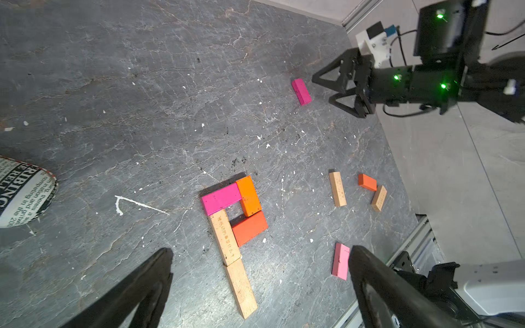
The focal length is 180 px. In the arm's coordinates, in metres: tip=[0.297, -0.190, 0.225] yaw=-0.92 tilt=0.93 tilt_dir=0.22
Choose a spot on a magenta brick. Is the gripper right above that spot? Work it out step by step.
Magenta brick: at (299, 88)
Where the gripper would land: (191, 240)
Error right in the picture ≈ 0.210 m
Error up in the picture ≈ 0.317 m
Picture right, in the arm's axes = (cos(yaw), sin(yaw)) = (cos(-0.92), sin(-0.92)) = (0.606, -0.796)
Picture up, in the arm's axes = (-sin(yaw), cos(yaw)) = (0.796, 0.606)
Move = error right × picture right + error up × picture up = 0.210 × (0.606, -0.796) + 0.317 × (0.796, 0.606) = (0.380, 0.025) m
Goal = tip + move = (0.297, -0.190) + (0.380, 0.025) = (0.677, -0.165) m
Distance to move = √(0.380² + 0.025²) = 0.381 m
Lined up (within 0.02 m)? 0.381 ≥ 0.02, so no
